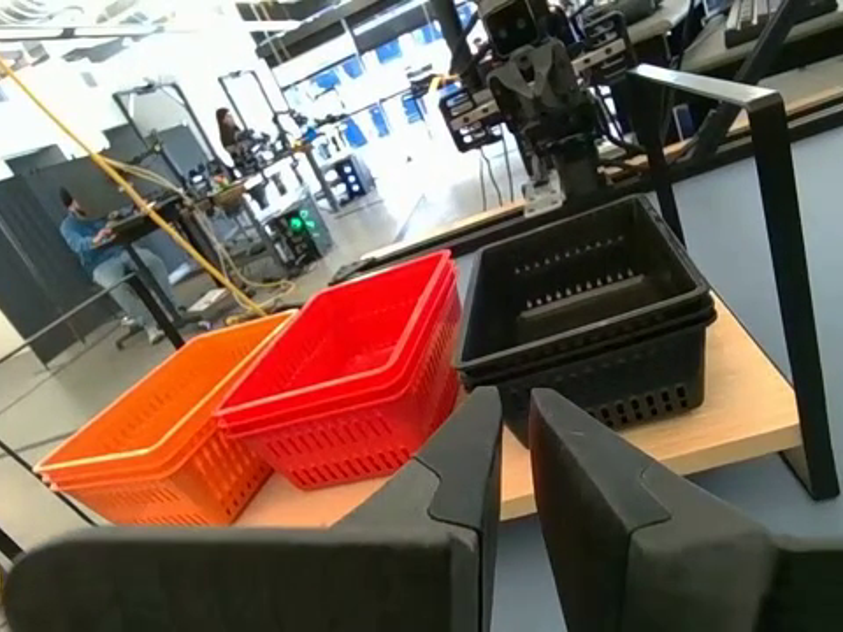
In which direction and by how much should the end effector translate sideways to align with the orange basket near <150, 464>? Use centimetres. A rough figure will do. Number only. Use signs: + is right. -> -17
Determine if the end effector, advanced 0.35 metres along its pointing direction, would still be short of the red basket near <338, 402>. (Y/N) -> N
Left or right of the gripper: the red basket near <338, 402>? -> left
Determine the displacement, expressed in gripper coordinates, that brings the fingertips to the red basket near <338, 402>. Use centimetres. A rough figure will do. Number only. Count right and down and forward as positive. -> -7, 8, 15
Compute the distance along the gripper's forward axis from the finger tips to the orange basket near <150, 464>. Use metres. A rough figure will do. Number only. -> 0.15
